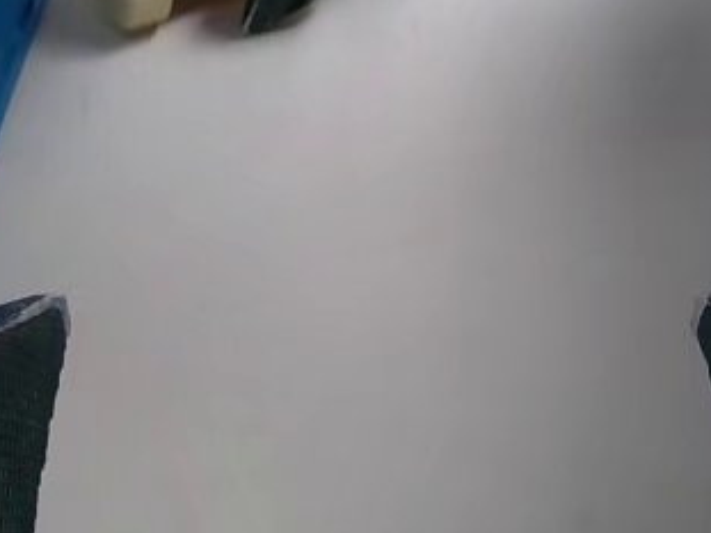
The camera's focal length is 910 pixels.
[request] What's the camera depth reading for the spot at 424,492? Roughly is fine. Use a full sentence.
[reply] The depth of the spot at 424,492 is 15 cm.
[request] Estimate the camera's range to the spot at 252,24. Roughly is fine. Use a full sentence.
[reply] The picture puts the spot at 252,24 at a depth of 24 cm.
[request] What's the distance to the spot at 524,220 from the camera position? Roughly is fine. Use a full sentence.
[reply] The spot at 524,220 has a depth from the camera of 20 cm.
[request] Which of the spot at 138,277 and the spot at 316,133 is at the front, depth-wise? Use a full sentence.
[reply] Between the spot at 138,277 and the spot at 316,133, the lens is nearest to the spot at 138,277.
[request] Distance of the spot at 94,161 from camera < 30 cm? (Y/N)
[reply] Y
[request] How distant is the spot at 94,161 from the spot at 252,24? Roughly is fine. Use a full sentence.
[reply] A string stretched from the spot at 252,24 to the spot at 94,161 would measure 6 cm.
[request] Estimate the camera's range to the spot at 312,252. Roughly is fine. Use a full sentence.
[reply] The spot at 312,252 lies at roughly 19 cm from the camera.
